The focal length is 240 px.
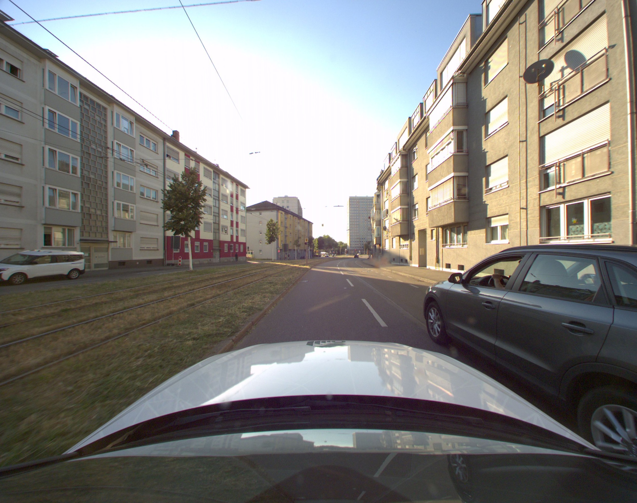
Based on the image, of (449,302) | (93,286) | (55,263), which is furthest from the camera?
(55,263)

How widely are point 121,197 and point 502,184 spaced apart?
99.4ft

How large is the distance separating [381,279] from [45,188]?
23.8 meters

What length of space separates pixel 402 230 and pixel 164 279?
67.5 feet

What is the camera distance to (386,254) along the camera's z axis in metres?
34.1

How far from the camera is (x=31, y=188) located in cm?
1629

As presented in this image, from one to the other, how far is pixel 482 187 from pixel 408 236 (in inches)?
468

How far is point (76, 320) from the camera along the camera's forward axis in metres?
5.43

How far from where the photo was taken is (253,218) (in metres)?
70.7

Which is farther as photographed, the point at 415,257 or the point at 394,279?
the point at 415,257

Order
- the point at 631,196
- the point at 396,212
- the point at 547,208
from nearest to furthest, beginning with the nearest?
the point at 631,196 → the point at 547,208 → the point at 396,212

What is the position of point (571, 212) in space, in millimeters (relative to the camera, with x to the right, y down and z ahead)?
(10244, -1524, 9842)

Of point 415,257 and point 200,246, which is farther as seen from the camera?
point 200,246

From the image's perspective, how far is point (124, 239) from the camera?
23.3m

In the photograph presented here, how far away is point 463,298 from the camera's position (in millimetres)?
3158

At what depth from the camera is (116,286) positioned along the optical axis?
35.3ft

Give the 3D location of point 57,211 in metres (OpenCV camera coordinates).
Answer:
(-19.45, -2.78, 17.44)

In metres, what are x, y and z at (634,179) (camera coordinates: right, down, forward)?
(8.41, -1.89, 6.44)

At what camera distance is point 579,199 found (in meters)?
7.99

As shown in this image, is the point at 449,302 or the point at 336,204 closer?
the point at 449,302

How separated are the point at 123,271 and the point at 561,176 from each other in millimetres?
30018

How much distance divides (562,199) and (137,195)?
3249 centimetres

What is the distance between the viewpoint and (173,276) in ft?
48.9
